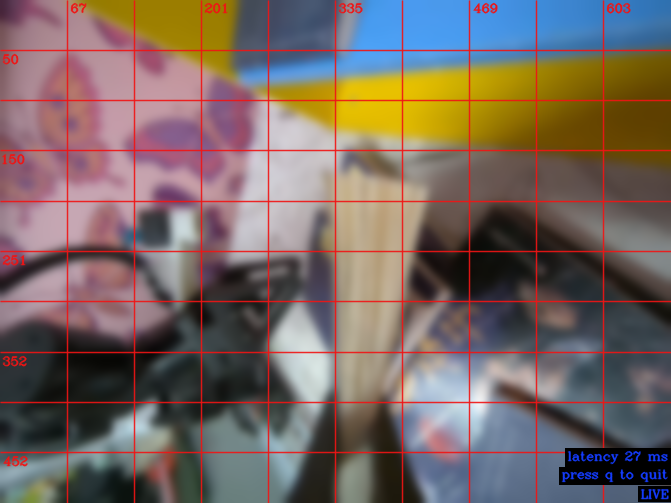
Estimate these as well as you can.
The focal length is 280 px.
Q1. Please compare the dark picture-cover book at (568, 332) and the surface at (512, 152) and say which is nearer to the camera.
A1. The dark picture-cover book at (568, 332)

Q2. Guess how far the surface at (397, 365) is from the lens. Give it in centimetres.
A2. Approximately 26.1 cm

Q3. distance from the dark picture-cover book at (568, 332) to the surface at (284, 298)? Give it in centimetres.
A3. Approximately 21.1 cm

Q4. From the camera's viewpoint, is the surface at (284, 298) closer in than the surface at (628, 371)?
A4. No

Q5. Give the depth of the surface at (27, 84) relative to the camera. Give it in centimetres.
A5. Approximately 45.9 cm

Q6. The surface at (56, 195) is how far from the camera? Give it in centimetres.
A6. Approximately 52.1 cm

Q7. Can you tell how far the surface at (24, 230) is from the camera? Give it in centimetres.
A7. Approximately 51.3 cm

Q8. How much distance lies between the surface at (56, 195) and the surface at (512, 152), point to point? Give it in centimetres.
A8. Approximately 69.6 cm

